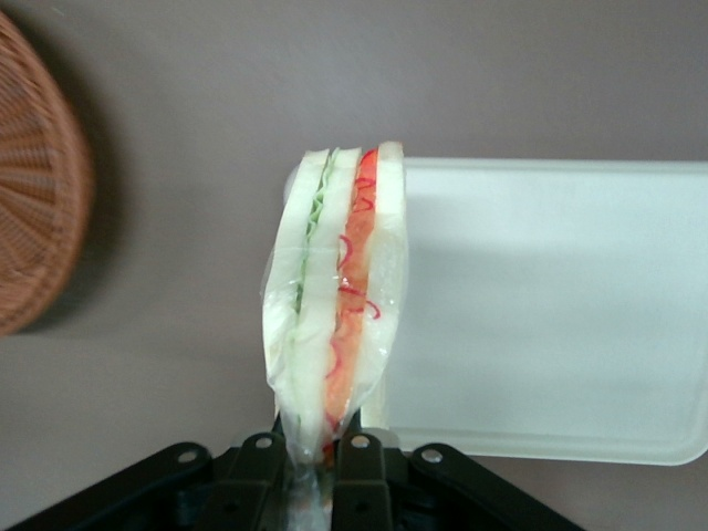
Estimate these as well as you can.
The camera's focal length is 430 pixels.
1. From where this photo was taken, how far away is the sandwich near (337, 300)? [inches] Digits only.
6
2. Which of the two, the point at (212, 360) or the point at (343, 116), is further from the camera?
point at (212, 360)
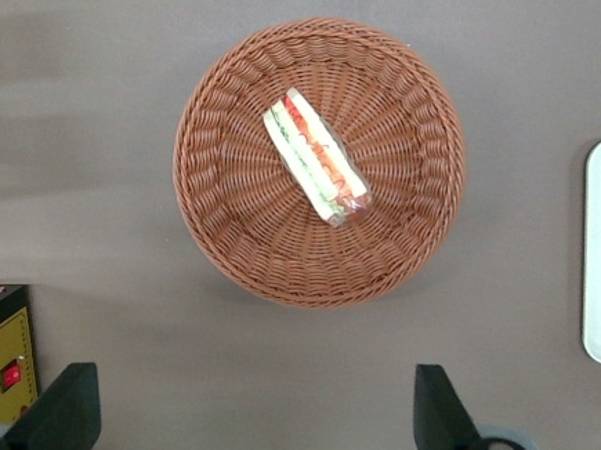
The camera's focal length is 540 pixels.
3. From where this photo was taken, how far away is the basket near (228, 221)? [inches] Digits only.
23
4. Which of the two, the sandwich near (317, 156) or the point at (250, 141), is further from the camera?
point at (250, 141)
